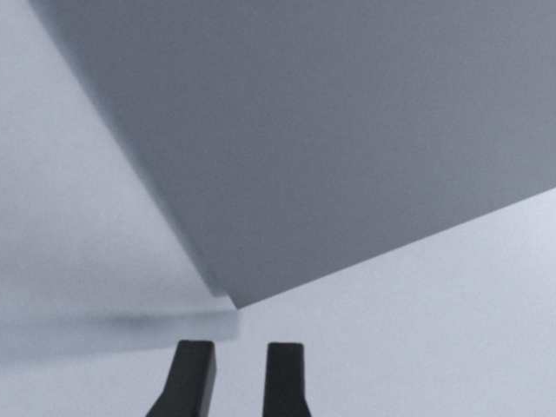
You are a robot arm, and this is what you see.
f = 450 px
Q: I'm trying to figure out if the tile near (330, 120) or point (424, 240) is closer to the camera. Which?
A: The tile near (330, 120)
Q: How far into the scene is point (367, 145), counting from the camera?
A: Roughly 8.2 cm
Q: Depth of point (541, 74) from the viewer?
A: Roughly 7.9 cm
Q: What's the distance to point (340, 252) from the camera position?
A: Roughly 9.4 cm
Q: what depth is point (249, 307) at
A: Roughly 10.4 cm
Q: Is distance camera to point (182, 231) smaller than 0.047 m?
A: No
